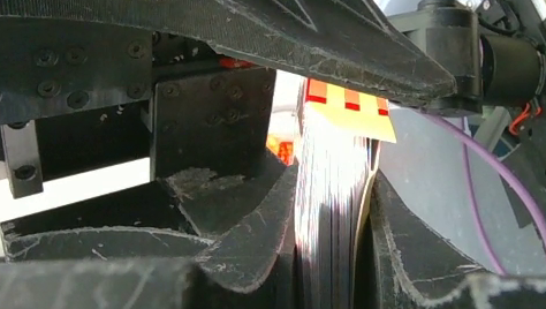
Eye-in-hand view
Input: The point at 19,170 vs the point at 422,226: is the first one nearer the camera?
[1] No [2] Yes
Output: [1] No
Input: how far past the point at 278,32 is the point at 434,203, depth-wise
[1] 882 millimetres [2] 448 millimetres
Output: [2] 448 millimetres
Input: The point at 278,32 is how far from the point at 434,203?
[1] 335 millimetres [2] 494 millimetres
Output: [2] 494 millimetres
